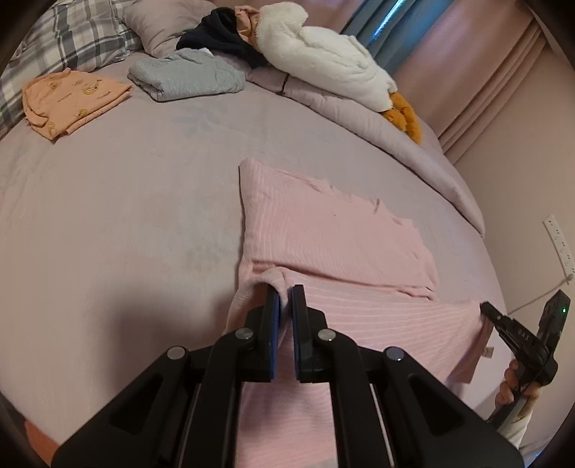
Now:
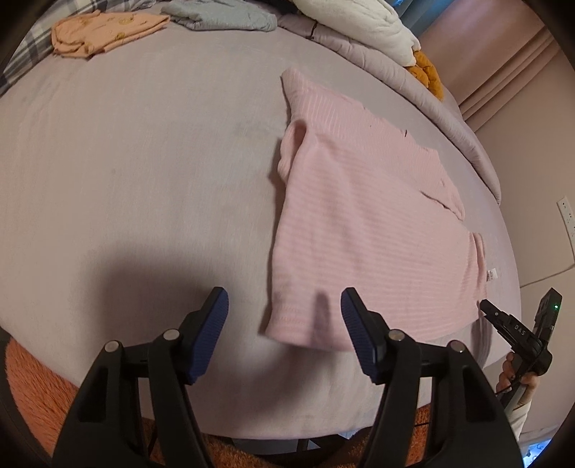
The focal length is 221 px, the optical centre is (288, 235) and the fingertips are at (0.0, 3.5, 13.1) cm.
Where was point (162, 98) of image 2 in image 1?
[116, 217]
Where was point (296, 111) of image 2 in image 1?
[249, 226]
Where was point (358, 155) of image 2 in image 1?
[314, 267]
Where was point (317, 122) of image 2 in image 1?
[271, 240]
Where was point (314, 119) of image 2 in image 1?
[268, 237]
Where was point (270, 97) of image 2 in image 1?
[224, 204]
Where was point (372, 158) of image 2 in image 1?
[331, 261]
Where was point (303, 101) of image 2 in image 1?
[256, 213]
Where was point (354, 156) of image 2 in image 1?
[311, 271]
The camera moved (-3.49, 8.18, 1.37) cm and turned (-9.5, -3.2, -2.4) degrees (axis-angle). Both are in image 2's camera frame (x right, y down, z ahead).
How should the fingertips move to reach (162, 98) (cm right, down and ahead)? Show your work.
Match in image 1: (116, 217)
Lens distortion: too large to triangulate
Depth ≈ 15.6 cm
Right of the camera ≈ -12.1 cm
Down from the camera ≈ -13.1 cm
Offset = (right, down, depth) - fingertips = (-12.1, -13.1, 15.6) - (0.0, 3.5, 13.1) = (-12.1, -16.6, 2.5) cm
Is that point where the fingertips would close? no
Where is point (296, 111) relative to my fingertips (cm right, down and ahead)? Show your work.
Match in image 1: (249, 226)
Lens distortion: too large to triangulate
Depth ≈ 19.7 cm
Right of the camera ≈ 0.9 cm
Down from the camera ≈ -12.5 cm
Offset = (right, down, depth) - fingertips = (0.9, -12.5, 19.7) - (0.0, 3.5, 13.1) = (0.9, -16.0, 6.6) cm
Is that point where the fingertips would close? no
